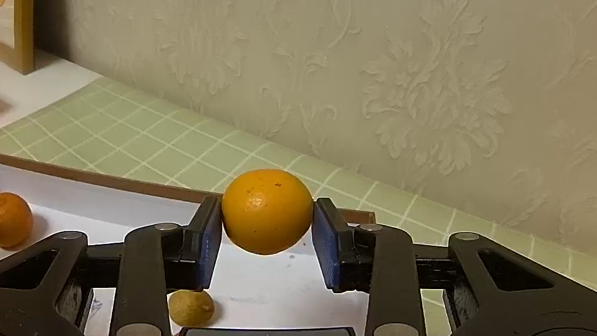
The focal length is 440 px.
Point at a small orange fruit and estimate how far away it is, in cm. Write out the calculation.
Location: (266, 204)
Opposite edges: (267, 169), (267, 254)
Apparent span = 254 - 169 = 85 px
Physical span ≈ 2.8 cm
Distance = focal length · physical span / apparent span = 440 · 2.8 / 85 = 14.5 cm
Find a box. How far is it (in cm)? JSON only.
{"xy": [275, 291], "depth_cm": 27.5}
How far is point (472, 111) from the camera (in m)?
0.34
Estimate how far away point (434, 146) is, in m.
0.37
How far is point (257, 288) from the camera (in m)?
0.28
